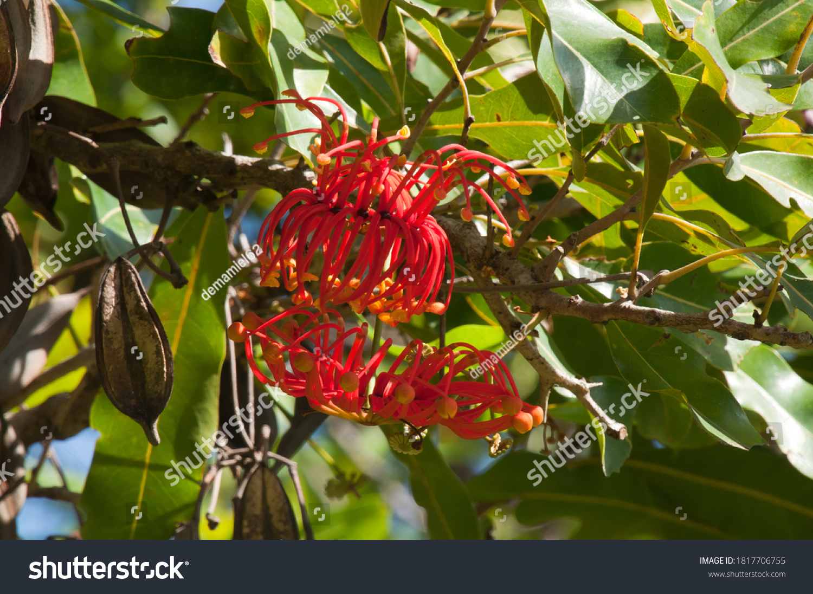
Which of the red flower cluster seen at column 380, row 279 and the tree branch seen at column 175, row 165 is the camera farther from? the tree branch
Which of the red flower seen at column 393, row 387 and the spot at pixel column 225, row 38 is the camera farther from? the spot at pixel column 225, row 38
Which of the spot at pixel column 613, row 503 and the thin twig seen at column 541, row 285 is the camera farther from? the spot at pixel column 613, row 503
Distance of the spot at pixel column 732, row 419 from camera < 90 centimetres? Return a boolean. true
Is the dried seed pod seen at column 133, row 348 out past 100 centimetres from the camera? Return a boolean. false
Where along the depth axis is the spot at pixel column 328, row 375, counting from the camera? 45.2 centimetres
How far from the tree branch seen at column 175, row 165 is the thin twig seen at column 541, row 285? 21.5 centimetres
